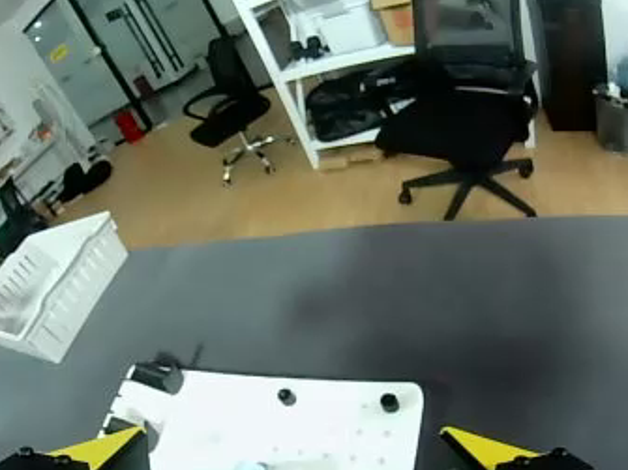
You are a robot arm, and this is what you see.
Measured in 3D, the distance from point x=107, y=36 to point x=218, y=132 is 2.9 meters.
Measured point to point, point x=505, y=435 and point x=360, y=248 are 0.2 meters apart.
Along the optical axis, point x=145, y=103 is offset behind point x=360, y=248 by 3.8 meters.
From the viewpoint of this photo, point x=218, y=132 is 2.2 meters away.
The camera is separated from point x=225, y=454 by 0.3 meters.
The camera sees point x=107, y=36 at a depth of 3.7 meters.
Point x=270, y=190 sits 2.1 meters from the camera.
